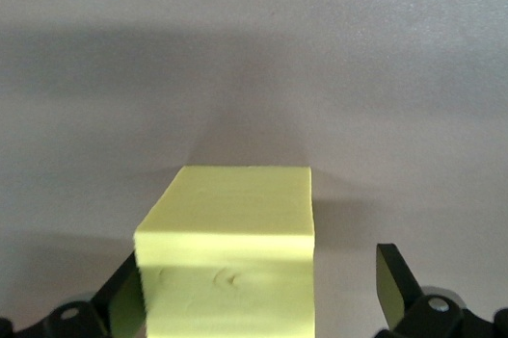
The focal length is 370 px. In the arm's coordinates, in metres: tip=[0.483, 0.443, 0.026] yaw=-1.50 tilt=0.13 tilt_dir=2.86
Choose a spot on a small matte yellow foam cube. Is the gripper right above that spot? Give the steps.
Small matte yellow foam cube: pixel (226, 242)
Going straight down, the gripper lands at: (267, 251)
Error right in the picture ≈ -0.009 m
Error up in the picture ≈ 0.028 m
Picture right, in the arm's axes = (cos(yaw), sin(yaw)) = (cos(-1.50), sin(-1.50)) = (0.071, -0.997)
Picture up, in the arm's axes = (-sin(yaw), cos(yaw)) = (0.997, 0.071)
Move = error right × picture right + error up × picture up = -0.009 × (0.071, -0.997) + 0.028 × (0.997, 0.071) = (0.027, 0.011) m
Target = tip + move = (0.483, 0.443) + (0.027, 0.011) = (0.510, 0.454) m
Length of the move = √(0.027² + 0.011²) = 0.029 m
Lined up (within 0.02 m)? 0.029 ≥ 0.02, so no
